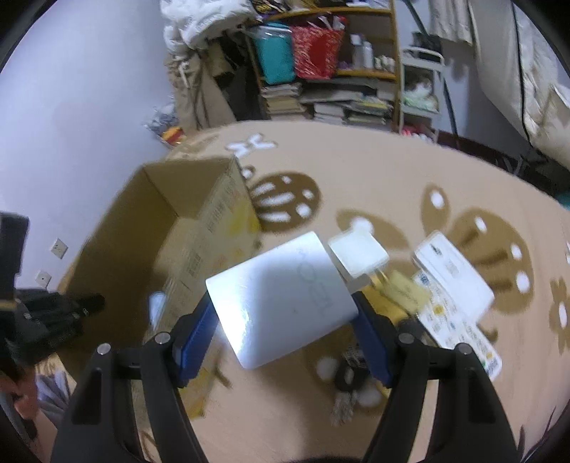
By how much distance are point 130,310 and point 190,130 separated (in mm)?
1089

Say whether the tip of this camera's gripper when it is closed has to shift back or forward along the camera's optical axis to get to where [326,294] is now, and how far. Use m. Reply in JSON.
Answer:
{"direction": "back", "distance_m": 0.033}

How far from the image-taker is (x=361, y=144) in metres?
0.346

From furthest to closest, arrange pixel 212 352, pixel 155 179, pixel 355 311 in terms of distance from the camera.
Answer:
pixel 155 179, pixel 212 352, pixel 355 311

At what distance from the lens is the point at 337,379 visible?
0.159 metres

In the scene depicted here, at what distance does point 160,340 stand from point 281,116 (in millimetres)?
1168

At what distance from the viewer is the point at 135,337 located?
207 mm

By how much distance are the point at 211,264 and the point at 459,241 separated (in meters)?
0.273

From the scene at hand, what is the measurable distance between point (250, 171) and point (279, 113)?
0.860 m

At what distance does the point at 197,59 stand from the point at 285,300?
1.174 m

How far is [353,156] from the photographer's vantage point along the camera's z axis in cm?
32.8

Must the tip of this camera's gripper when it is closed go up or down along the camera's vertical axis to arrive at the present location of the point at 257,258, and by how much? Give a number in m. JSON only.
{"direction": "up", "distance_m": 0.026}

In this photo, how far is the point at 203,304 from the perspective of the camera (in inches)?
3.78

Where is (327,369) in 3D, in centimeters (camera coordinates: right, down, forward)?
(4.0, 11.9, 16.8)

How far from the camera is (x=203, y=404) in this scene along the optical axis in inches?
6.29

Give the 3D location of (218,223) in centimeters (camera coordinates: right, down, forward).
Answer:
(-5.2, -1.1, 16.9)

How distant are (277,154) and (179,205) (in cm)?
18.6

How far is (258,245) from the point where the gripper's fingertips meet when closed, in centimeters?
13.7

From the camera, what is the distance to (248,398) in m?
0.162

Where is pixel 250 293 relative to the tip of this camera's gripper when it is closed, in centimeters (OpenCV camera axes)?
(-1.6, -1.1, -3.2)

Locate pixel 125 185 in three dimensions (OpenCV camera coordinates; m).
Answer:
(-0.186, -0.061, 0.205)

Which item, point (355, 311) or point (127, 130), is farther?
point (127, 130)

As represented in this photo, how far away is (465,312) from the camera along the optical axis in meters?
0.148

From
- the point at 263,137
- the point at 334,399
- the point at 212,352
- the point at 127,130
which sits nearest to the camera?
the point at 334,399

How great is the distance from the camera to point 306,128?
0.413 metres

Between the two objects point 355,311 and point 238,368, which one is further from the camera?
point 238,368

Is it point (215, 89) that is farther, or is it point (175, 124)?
point (175, 124)
